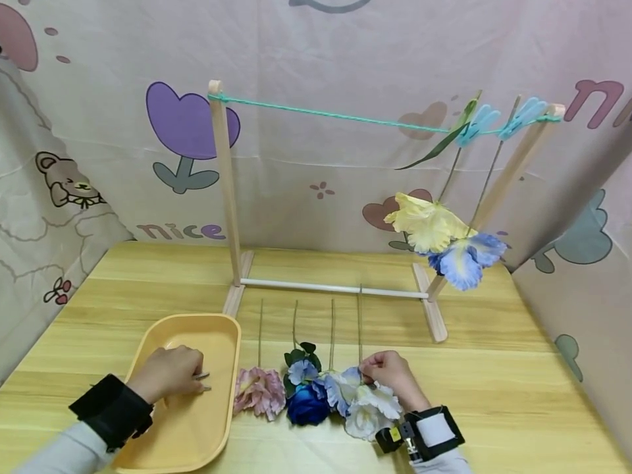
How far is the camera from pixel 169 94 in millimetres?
449

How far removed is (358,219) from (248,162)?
27.2 cm

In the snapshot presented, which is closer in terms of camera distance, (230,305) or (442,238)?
(442,238)

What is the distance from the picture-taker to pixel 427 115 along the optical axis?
0.49 m

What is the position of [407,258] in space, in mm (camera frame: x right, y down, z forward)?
(233, 60, 769)

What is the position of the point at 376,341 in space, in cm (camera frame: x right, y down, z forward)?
(11.7, 22.5, 58.8)

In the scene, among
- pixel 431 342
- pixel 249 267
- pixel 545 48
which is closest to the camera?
pixel 545 48

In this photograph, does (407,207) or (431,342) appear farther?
(431,342)

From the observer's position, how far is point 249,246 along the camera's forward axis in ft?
2.48

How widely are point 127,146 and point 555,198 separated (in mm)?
815

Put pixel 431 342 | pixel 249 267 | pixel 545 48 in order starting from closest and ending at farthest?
pixel 545 48, pixel 431 342, pixel 249 267

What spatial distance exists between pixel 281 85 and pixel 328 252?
17.82 inches

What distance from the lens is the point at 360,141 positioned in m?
0.52

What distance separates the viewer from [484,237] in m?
0.49

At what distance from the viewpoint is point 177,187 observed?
0.58m

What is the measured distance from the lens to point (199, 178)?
1.868 ft

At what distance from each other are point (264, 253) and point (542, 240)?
2.123ft

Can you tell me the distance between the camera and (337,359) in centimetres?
55.1

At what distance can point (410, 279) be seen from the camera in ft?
2.34

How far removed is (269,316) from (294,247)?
21.9 cm

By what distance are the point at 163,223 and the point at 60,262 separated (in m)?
0.21

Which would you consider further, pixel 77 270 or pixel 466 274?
pixel 77 270

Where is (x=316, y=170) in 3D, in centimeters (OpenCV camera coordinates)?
(0.2, -13.7, 56.0)
